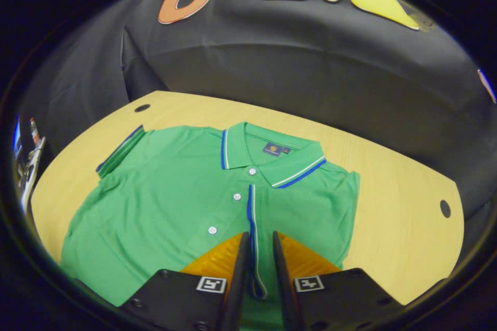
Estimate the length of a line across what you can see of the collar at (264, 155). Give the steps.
Physical size ≈ 15.5 cm
Edges: (221, 144), (314, 169)
Size in the image = √((314 − 221)² + (169 − 144)²) = 96 px
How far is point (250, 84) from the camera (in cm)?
37.6
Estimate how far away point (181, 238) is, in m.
0.148
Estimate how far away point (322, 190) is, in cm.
21.5
